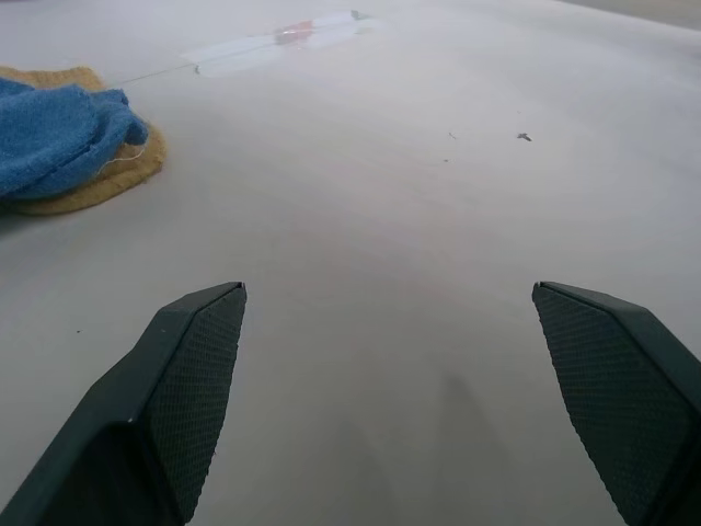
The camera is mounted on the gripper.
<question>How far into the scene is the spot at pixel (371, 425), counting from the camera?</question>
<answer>Looks like 10.3cm.</answer>
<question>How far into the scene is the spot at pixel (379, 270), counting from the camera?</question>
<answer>Looks like 14.4cm.</answer>
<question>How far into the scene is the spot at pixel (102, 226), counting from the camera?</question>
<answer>Looks like 16.0cm.</answer>
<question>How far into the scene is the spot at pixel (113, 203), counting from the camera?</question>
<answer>Looks like 17.0cm.</answer>
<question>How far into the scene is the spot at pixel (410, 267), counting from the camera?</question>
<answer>Looks like 14.5cm.</answer>
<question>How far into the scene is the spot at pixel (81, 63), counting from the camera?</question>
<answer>Looks like 26.8cm.</answer>
